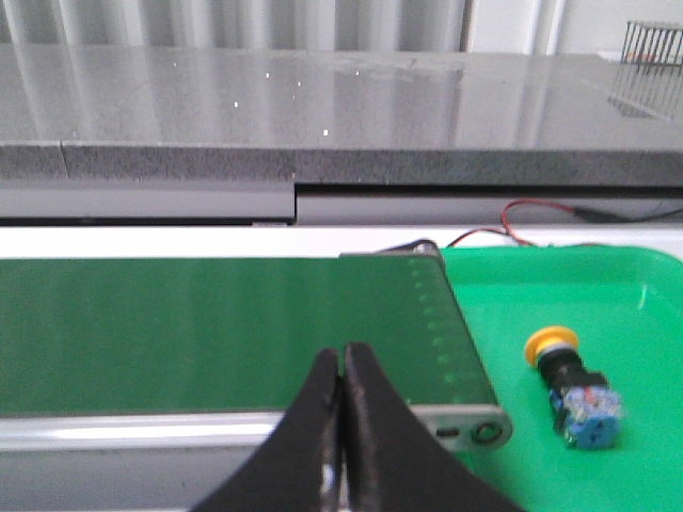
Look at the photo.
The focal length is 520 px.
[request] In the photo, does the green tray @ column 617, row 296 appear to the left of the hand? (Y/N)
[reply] N.
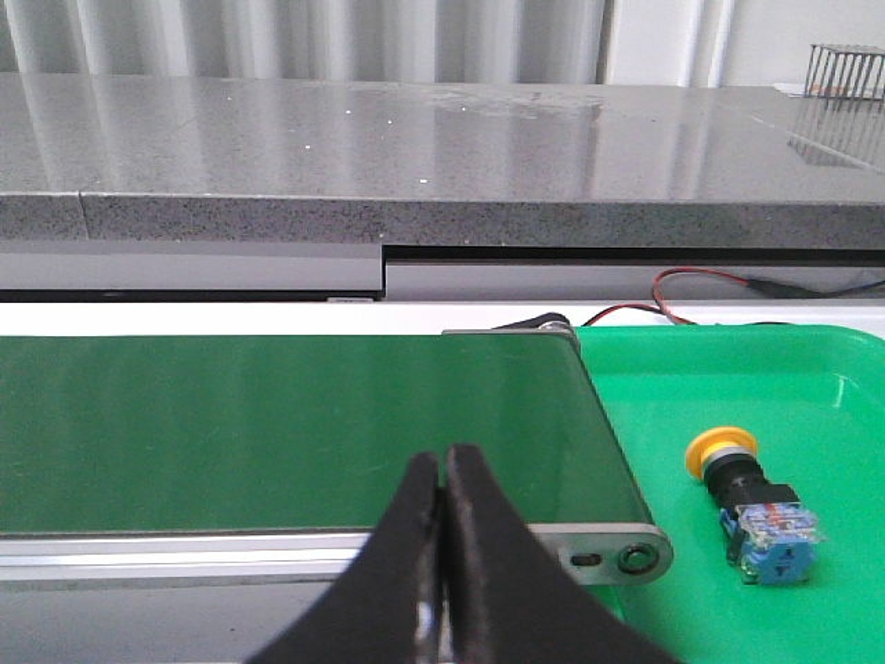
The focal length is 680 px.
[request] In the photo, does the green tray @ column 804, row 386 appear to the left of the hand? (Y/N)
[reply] N.
